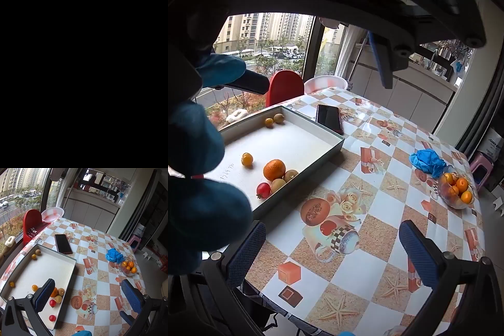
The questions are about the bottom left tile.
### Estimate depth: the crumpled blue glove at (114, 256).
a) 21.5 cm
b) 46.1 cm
b

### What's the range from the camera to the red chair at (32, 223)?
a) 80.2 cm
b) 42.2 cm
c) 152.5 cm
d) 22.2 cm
a

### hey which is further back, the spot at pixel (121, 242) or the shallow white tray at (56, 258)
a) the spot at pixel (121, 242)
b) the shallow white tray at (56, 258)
a

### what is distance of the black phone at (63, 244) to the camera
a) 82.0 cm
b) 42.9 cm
b

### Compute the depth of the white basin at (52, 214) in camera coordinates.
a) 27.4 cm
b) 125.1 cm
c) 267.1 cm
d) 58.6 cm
b

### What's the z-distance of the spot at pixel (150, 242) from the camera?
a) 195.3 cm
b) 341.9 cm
a

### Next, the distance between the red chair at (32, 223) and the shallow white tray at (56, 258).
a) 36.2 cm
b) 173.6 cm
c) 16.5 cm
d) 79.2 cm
d

